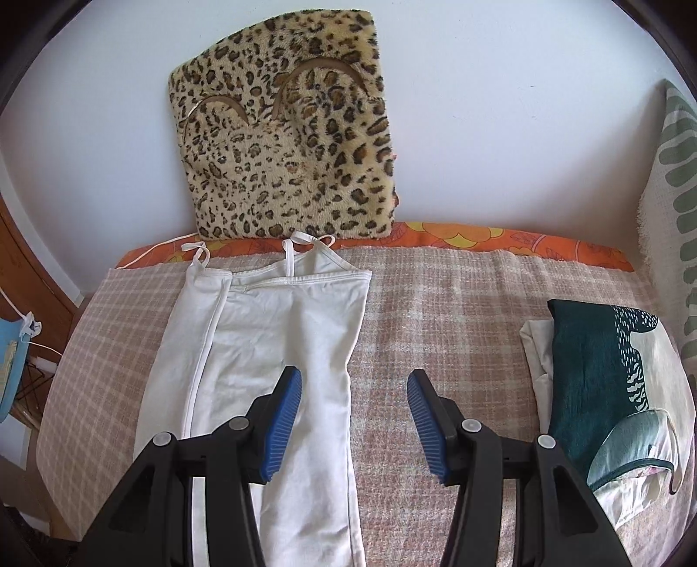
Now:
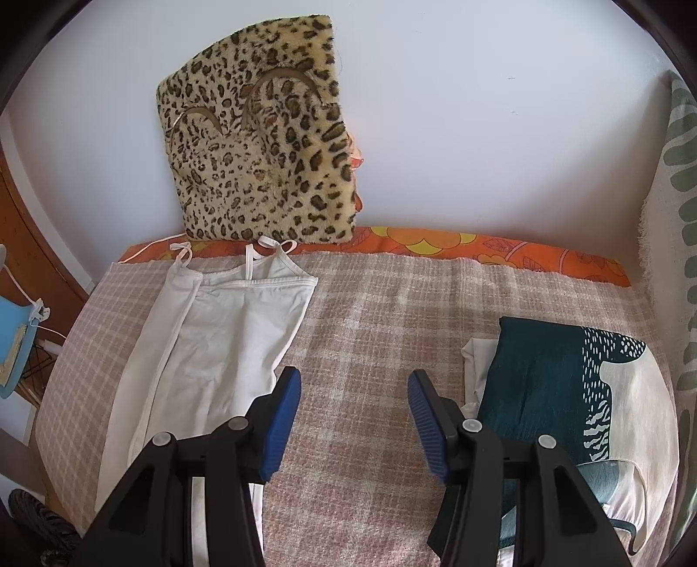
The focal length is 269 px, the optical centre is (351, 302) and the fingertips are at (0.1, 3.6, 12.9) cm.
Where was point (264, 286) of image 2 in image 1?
[311, 282]
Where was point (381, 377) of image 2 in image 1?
[455, 363]
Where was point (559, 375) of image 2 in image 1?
[603, 345]
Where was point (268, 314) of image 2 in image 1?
[325, 311]
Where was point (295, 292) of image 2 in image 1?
[350, 287]
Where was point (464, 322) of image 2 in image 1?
[514, 307]
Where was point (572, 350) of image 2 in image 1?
[608, 323]
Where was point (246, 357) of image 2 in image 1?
[312, 358]
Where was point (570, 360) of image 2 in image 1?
[608, 332]
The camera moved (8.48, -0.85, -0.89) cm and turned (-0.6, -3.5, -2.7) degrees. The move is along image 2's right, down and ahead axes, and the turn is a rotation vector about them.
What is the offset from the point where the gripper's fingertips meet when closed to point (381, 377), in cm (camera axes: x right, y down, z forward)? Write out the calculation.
In image 1: (455, 363)
Lens distortion: too large to triangulate
Depth ~ 24.5 cm
Right of the camera ~ 2.8 cm
Down from the camera ~ 7.0 cm
From the fingertips = (right, down, depth) - fingertips = (2.8, 7.0, 24.5) - (0.1, 3.6, 12.9) = (2.7, 3.4, 11.6) cm
Between the fingers? no
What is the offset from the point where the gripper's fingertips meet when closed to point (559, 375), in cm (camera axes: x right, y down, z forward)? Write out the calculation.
In image 1: (603, 345)
Lens distortion: too large to triangulate
Depth ~ 16.9 cm
Right of the camera ~ 17.4 cm
Down from the camera ~ 6.1 cm
From the fingertips = (right, down, depth) - fingertips = (17.4, 6.1, 16.9) - (0.1, 3.6, 12.9) = (17.3, 2.5, 4.0) cm
Between the fingers? no
